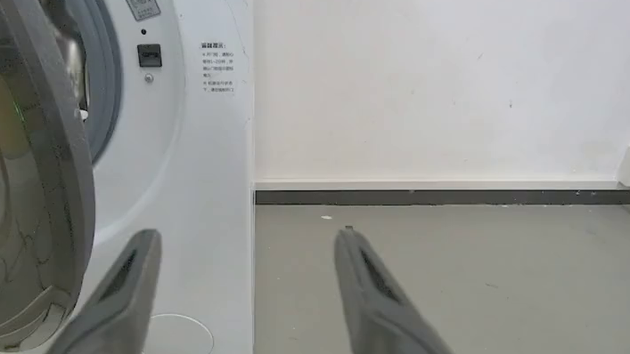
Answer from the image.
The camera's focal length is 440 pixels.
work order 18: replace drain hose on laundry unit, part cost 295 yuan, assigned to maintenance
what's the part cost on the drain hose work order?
the part cost is 295 yuan.

what depth is the white washing machine at (x=198, y=169) at
0.460 meters

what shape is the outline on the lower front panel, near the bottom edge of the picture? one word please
round

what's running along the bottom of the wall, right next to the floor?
a dark baseboard strip runs along the bottom of the wall.

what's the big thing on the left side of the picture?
it's a front-loading washing machine.

